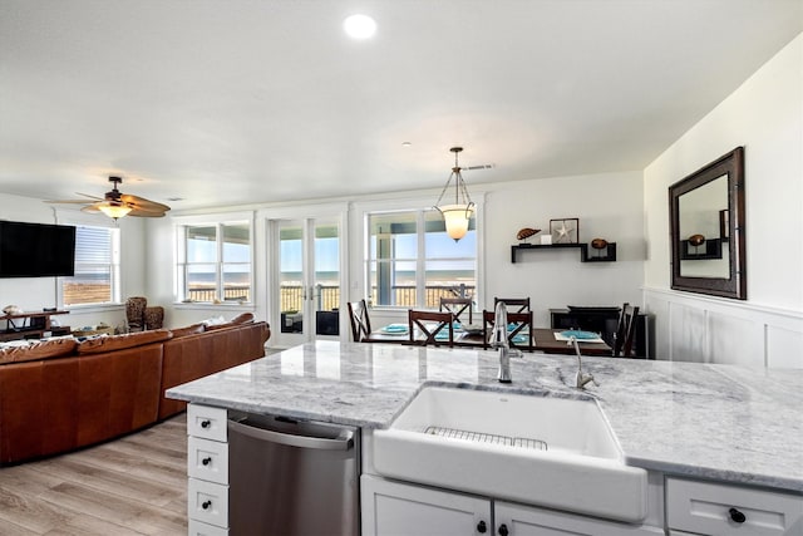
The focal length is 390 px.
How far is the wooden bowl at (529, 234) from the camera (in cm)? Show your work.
Edges: (517, 239), (540, 229)
Physical span ≈ 32.4 cm
Span in the image = √((540 − 517)² + (239 − 229)²) = 25 px
Distance = focal length × physical span / span in the image = 390 × 32.4 / 25 = 505.4 cm
